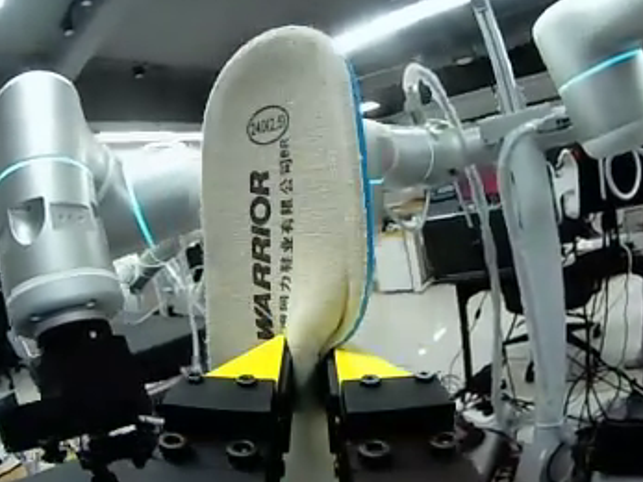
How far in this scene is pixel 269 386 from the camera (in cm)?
8.6

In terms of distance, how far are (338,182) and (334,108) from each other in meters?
0.02

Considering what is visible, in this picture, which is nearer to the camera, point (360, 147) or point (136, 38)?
point (360, 147)

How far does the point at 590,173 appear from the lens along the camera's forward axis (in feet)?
2.45

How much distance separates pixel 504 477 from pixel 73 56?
14.224 feet

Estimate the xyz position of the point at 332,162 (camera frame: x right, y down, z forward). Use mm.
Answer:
(3, -23, 115)

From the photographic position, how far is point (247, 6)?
3.54m

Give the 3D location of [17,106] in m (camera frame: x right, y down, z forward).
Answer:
(-0.261, -0.107, 0.247)

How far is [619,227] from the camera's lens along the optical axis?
1019 mm

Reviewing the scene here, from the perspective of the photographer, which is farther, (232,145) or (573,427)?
(573,427)

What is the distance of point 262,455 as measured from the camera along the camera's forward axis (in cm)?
7.0

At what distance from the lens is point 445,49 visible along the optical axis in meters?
4.66

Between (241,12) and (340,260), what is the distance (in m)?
4.35

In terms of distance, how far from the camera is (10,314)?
0.691ft

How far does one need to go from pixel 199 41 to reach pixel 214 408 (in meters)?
4.76

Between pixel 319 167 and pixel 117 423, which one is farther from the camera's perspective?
pixel 117 423

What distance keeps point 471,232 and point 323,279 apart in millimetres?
1199

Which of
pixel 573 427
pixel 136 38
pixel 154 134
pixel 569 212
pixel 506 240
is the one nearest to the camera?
pixel 569 212

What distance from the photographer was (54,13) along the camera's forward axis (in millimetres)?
2567

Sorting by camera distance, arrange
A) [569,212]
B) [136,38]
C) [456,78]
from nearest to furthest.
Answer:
[569,212]
[136,38]
[456,78]

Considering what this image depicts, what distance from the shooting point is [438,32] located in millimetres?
4236

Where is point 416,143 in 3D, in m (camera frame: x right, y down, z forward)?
(0.174, -0.176, 0.689)

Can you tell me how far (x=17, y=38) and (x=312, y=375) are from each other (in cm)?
437.7
